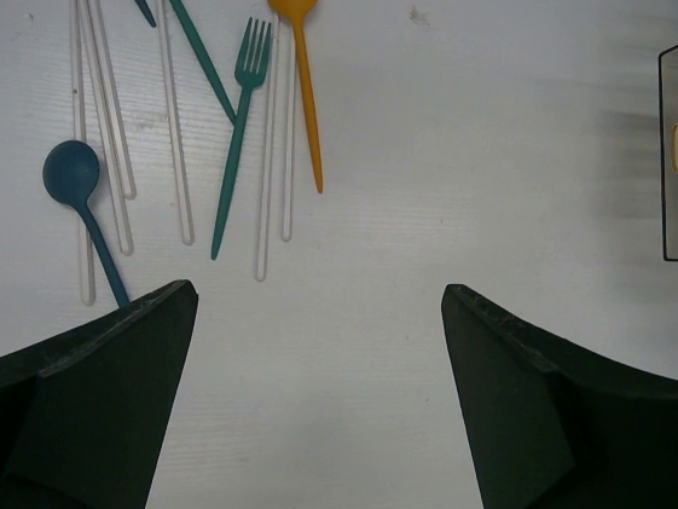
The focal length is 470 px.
Would the left arm have the shorter reach to the blue spoon near x=81, y=200, if arms stood at the photo's left and right edges?
=> yes
In this photo, which edge of the blue spoon near x=81, y=200 faces toward the teal spoon near x=190, y=25: right or left?
=> right
If a robot asked for the rightmost of the orange spoon near x=302, y=75 and the teal spoon near x=190, y=25 picked the orange spoon near x=302, y=75, did it make a mistake?
=> no
Scanning the photo from top to bottom, do you reach the blue spoon near x=81, y=200 after the teal spoon near x=190, y=25?
=> yes
Sorting by position in the frame with the highest in the image listed first, which of the orange spoon near x=302, y=75 or the blue spoon near x=81, y=200 comes first?
=> the orange spoon
